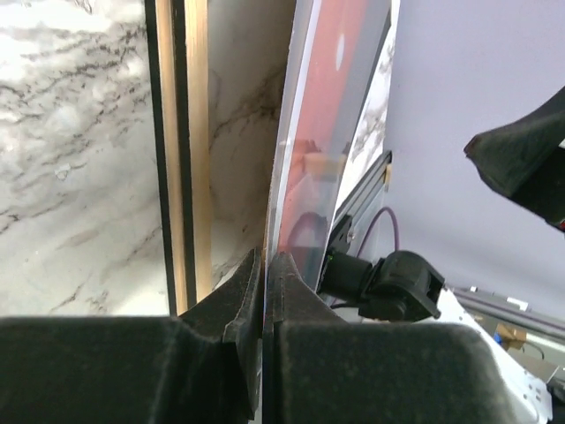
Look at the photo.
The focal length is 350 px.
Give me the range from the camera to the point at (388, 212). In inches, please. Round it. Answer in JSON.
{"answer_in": 29}
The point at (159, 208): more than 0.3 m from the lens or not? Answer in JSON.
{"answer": false}
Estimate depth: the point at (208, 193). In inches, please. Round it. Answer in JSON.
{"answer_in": 9}
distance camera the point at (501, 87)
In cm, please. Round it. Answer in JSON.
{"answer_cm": 51}
